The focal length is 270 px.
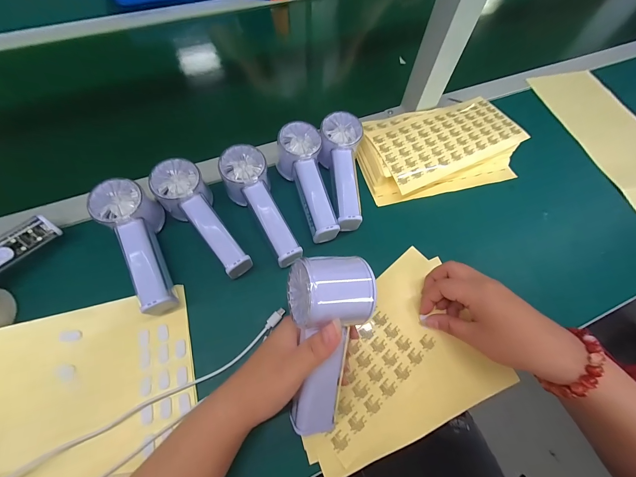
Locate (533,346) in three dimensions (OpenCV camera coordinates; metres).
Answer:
(0.184, 0.092, 0.233)

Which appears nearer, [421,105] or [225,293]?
[225,293]

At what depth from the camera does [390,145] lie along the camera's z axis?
37.5cm

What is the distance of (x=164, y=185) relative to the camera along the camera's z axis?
311 millimetres

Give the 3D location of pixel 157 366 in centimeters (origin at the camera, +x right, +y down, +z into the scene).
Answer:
(-16.2, 12.9, 27.4)

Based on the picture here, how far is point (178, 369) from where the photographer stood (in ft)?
0.898

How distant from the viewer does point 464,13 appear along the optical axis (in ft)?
1.013

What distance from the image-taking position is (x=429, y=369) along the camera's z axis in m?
0.285

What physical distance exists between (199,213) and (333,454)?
0.278 meters

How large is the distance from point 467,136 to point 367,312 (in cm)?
32.2

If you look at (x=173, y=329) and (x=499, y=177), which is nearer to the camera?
(x=173, y=329)

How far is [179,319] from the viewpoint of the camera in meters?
0.296

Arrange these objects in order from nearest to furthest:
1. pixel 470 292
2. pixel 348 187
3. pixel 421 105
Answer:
pixel 470 292 → pixel 348 187 → pixel 421 105

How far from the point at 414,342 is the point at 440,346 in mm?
29

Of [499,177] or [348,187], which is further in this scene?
[499,177]

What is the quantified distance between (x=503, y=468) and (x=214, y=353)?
2.952 ft

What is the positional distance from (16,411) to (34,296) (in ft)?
0.487

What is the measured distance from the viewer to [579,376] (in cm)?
21.8

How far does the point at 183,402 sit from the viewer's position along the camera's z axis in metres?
0.262

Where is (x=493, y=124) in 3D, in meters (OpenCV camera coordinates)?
(0.259, -0.168, 0.402)

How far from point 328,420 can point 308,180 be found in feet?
0.828

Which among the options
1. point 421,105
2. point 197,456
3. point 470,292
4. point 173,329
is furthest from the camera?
point 421,105

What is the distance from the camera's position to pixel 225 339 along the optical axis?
289mm
